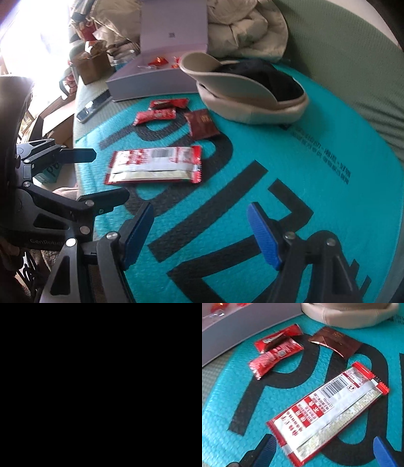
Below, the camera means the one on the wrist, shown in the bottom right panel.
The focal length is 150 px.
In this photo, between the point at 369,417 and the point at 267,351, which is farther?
the point at 267,351

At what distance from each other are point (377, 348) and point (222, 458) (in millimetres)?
256

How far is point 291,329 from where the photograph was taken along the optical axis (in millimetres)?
229

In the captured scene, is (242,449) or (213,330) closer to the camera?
(242,449)

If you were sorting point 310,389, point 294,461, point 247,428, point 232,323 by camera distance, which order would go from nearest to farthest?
point 294,461, point 247,428, point 310,389, point 232,323

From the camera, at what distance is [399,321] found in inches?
9.32

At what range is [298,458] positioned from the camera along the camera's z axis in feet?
0.446

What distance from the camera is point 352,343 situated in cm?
20.0

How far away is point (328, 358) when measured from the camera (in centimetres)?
20.2

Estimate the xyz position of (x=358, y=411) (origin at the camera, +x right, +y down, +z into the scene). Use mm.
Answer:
(59, 28, 149)

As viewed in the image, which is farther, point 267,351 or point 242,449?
point 267,351

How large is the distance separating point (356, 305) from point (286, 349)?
4.74 inches

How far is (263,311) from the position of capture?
21.7cm

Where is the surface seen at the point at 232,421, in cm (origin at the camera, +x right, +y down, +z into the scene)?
(-8.7, 4.2, 16.6)

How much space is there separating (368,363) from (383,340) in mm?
61

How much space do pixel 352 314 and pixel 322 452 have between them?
0.188m

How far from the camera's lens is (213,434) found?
6.24 inches

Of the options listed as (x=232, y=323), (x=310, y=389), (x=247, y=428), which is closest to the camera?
(x=247, y=428)

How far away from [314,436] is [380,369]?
0.411 feet

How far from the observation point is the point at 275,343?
217 millimetres

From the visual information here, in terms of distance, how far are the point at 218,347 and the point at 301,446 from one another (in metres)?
0.205

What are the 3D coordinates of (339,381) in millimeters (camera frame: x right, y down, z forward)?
(42, -4, 170)

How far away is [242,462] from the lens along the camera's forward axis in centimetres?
7.7
